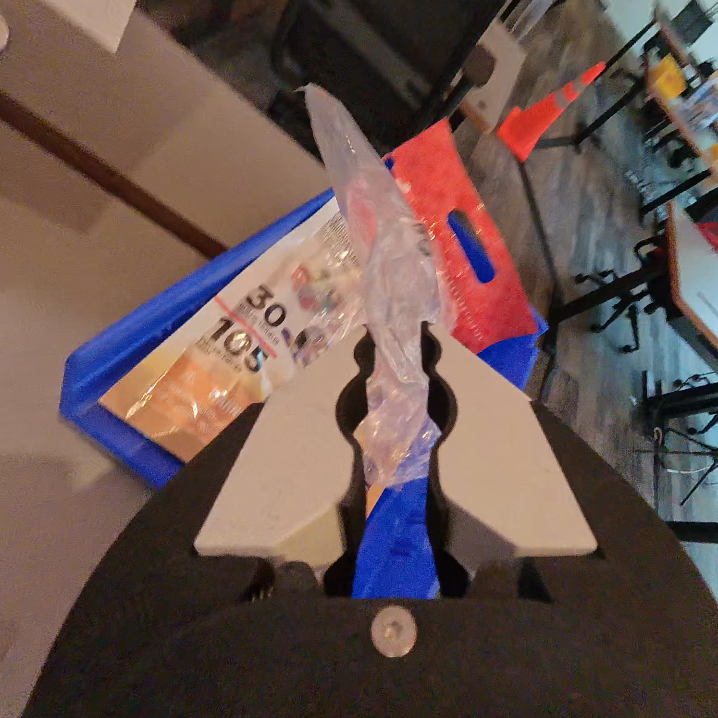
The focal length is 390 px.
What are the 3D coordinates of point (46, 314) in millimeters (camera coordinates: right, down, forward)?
(-195, -28, 268)

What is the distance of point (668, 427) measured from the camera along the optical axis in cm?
248.2

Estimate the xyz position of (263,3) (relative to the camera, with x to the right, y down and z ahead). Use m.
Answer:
(-0.450, -1.742, 1.984)

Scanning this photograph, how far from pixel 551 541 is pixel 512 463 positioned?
0.67 inches

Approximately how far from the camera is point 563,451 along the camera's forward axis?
7.7cm

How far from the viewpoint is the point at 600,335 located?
2.50 meters

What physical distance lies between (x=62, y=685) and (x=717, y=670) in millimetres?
82

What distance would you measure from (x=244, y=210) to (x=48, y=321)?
172 mm

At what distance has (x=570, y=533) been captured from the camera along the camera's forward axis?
6.1cm

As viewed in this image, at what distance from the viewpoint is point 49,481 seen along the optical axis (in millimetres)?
241

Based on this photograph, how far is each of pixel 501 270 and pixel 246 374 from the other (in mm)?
235

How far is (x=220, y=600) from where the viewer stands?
2.28 inches

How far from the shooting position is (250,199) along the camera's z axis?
37.0 centimetres

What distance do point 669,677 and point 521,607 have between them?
1.9cm

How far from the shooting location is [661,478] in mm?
2309

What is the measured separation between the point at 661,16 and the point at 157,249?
5884 mm

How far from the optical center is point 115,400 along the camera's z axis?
8.12 inches

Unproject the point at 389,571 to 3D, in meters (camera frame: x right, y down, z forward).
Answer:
(0.021, 0.138, 0.248)
